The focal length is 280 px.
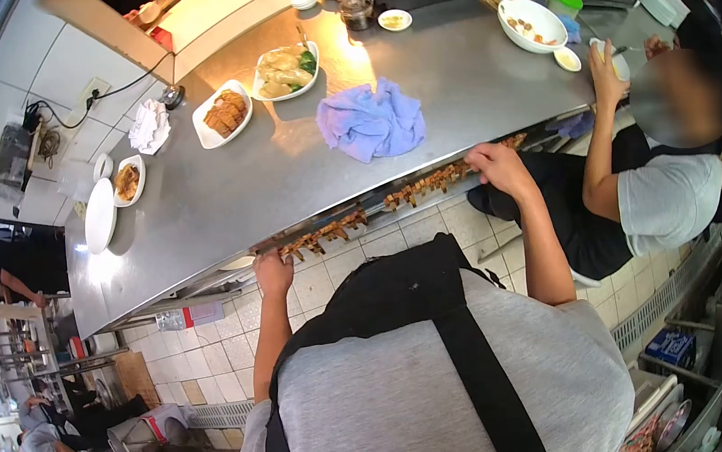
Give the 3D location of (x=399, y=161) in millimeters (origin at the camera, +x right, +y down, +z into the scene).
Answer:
(70, -116, 489)

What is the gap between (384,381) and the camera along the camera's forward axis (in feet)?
0.640

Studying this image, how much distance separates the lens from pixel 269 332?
45.6cm

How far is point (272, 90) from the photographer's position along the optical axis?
20.09 inches

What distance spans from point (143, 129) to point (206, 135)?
260 mm

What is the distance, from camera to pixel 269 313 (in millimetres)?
482

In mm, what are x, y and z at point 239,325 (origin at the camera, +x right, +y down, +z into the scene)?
(-708, 576, 1439)

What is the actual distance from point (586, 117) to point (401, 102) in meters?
0.605

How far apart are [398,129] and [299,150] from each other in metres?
0.201

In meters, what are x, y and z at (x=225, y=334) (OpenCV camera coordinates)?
(-0.816, 0.644, 1.436)

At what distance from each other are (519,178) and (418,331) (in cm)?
27.8

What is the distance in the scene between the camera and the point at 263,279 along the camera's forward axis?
1.761 ft

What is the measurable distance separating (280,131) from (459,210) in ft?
3.103

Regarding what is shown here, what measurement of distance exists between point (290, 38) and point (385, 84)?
0.314 m

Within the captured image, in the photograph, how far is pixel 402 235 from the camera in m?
1.283

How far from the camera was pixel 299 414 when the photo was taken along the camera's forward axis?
19.3 cm

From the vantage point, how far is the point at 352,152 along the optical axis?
0.495m

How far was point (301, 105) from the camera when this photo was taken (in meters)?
0.545
